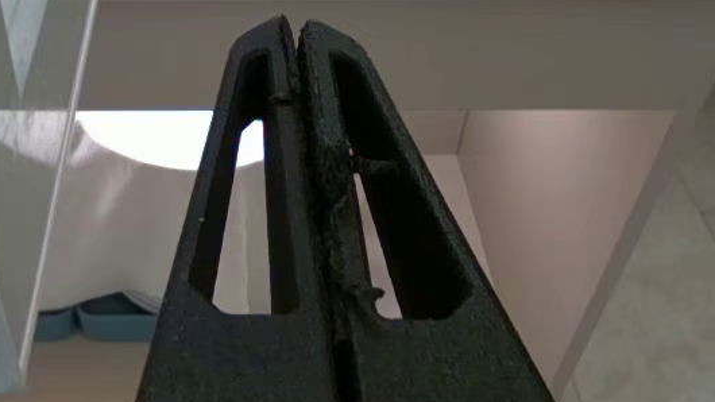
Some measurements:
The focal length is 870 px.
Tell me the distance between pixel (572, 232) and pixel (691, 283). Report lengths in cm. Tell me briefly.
The estimated distance from pixel (691, 283) to pixel (572, 232) is 84.8 cm.

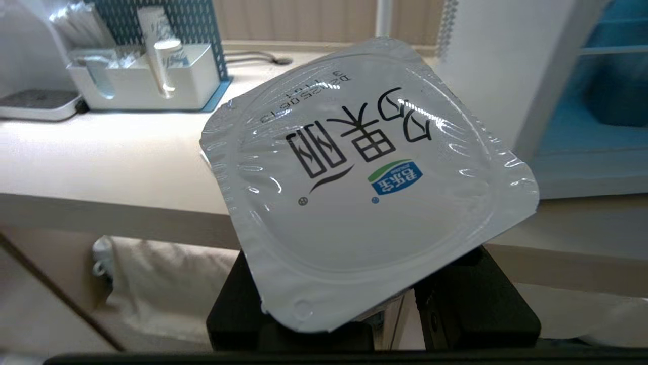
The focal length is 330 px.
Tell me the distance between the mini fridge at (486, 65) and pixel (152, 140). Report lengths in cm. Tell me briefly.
The estimated distance from pixel (152, 140) to the mini fridge at (486, 65) is 61.5 cm.

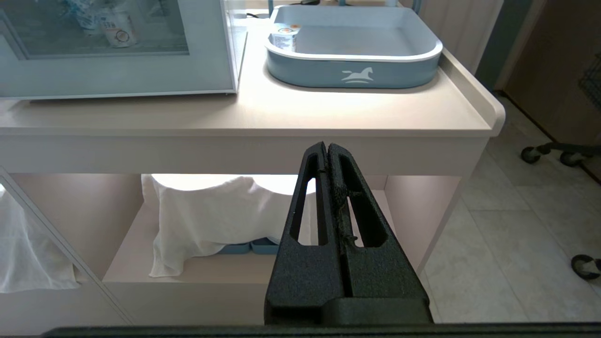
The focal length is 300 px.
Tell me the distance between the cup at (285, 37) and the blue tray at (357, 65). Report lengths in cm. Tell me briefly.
The estimated distance from the blue tray at (357, 65) to the cup at (285, 37) is 15.7 cm.

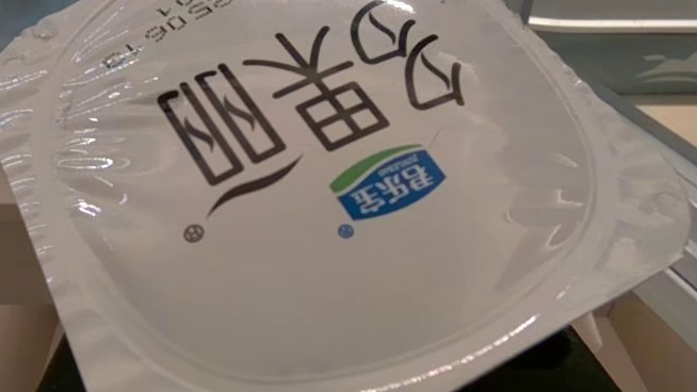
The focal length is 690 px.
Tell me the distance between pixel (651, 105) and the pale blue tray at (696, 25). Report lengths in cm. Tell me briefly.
The estimated distance from the pale blue tray at (696, 25) to pixel (651, 105) is 6.4 cm.

